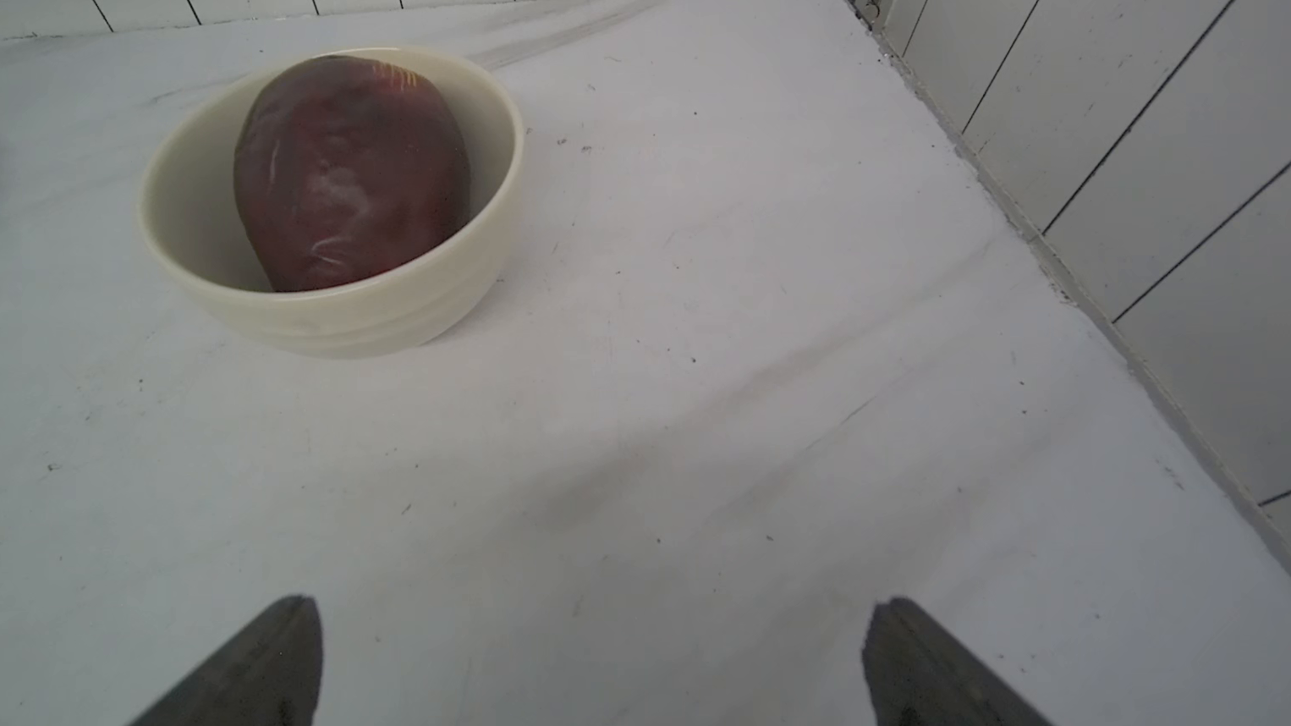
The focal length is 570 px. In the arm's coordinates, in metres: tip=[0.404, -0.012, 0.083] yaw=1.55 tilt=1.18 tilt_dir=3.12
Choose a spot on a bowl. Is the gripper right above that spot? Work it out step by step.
Bowl: at (377, 315)
Spot straight below the gripper: (602, 700)
Offset right in the image: about -0.061 m
Offset up in the image: about 0.075 m
Image right, in the arm's axes = (cos(yaw), sin(yaw)) = (cos(1.55), sin(1.55)) = (0.021, 1.000)
Image up, in the arm's axes = (-sin(yaw), cos(yaw)) = (-1.000, 0.021)
Move = offset right * image right + offset up * image up = -0.061 * (0.021, 1.000) + 0.075 * (-1.000, 0.021) = (-0.076, -0.059) m
New position = tip + move = (0.404, -0.012) + (-0.076, -0.059) = (0.328, -0.071) m
Length of the move = sqrt((-0.076)^2 + (-0.059)^2) = 0.096 m
Lined up (within 0.02 m)? 0.096 >= 0.02, so no
